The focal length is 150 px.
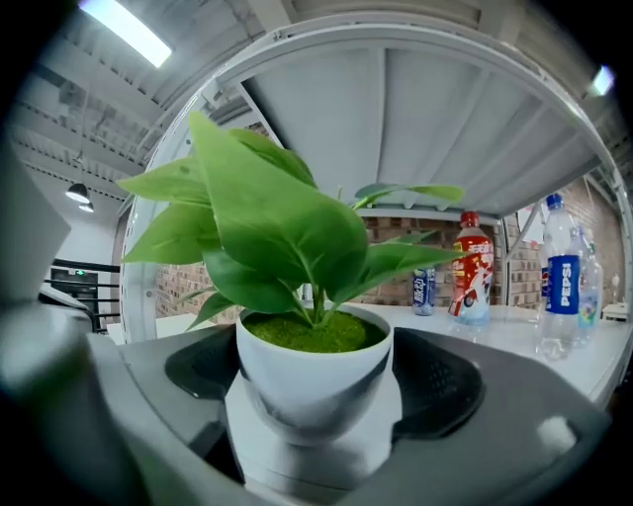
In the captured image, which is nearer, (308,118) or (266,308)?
(266,308)

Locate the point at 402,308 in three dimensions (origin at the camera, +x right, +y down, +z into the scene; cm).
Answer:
(31.9, 21.3, 50.3)

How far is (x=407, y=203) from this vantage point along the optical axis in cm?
52.3

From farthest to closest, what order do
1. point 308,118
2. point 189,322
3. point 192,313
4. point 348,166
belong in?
point 192,313, point 189,322, point 348,166, point 308,118

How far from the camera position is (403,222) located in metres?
0.60

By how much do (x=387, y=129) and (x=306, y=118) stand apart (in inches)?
6.49

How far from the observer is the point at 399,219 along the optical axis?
0.61 metres

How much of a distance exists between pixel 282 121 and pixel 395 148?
0.839ft

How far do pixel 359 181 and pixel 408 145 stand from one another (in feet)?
0.62

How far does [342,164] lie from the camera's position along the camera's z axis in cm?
36.7

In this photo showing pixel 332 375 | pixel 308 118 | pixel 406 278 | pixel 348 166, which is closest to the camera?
pixel 332 375

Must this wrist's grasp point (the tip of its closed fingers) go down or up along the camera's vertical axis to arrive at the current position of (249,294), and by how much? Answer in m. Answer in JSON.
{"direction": "up", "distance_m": 0.034}

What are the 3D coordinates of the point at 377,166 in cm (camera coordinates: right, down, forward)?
(15.2, -22.1, 33.6)

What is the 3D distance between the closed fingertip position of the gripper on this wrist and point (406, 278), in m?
0.60

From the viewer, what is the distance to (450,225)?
54.4cm

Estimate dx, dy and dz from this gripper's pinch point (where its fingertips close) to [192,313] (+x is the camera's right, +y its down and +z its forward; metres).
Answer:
(-0.912, 0.396, 0.754)

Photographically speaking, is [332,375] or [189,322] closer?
[332,375]

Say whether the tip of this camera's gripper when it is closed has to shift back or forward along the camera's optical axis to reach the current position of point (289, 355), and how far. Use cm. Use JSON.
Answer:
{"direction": "back", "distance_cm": 6.1}

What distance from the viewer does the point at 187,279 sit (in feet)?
3.01

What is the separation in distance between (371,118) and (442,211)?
51.6 centimetres

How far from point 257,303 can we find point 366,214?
619 millimetres

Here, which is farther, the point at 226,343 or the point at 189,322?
the point at 189,322

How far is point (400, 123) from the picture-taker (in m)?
0.21

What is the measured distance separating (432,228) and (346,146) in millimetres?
537

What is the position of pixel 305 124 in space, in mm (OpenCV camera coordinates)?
(-25, -260, 246)

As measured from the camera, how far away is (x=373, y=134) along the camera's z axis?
0.834 feet

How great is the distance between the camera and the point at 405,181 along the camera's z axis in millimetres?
400
